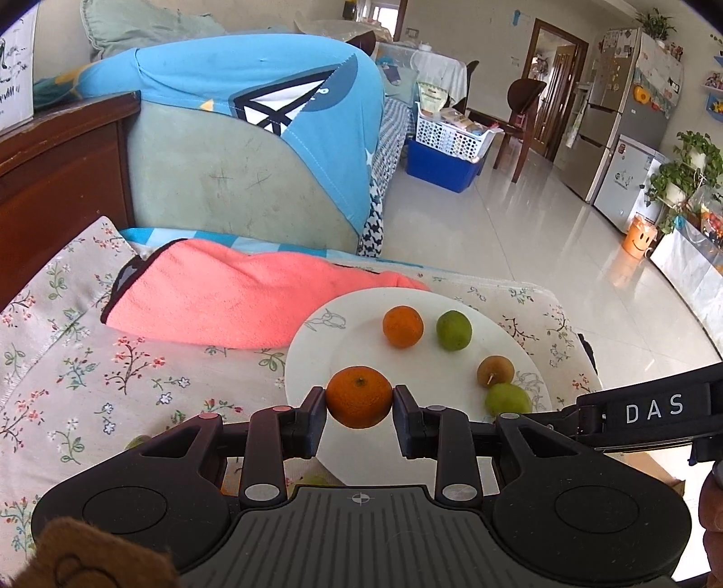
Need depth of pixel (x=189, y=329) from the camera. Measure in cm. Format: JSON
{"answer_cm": 23.6}
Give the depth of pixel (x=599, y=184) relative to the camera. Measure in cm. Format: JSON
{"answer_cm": 223.8}
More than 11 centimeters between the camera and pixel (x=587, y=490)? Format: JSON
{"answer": false}
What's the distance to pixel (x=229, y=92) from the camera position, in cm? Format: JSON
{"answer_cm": 28.2}
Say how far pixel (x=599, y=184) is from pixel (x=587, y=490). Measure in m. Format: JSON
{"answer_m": 3.179}
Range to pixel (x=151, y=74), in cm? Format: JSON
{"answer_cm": 26.3}
